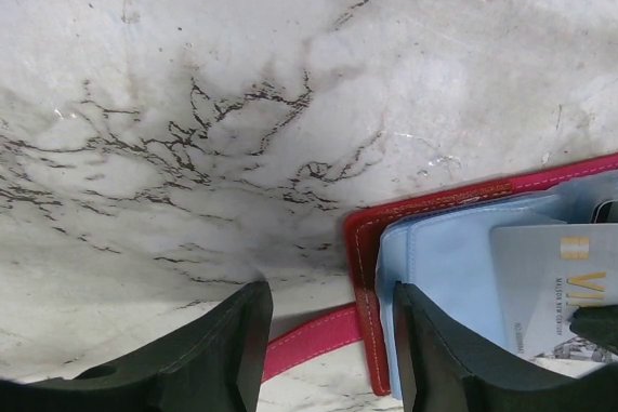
What's the sideways correction so the jaws line up with the white credit card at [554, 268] (centimeters)?
right by 8.2 cm

What forward advance puts the fingertips level with the white credit card (centimeters)?
0.9 cm

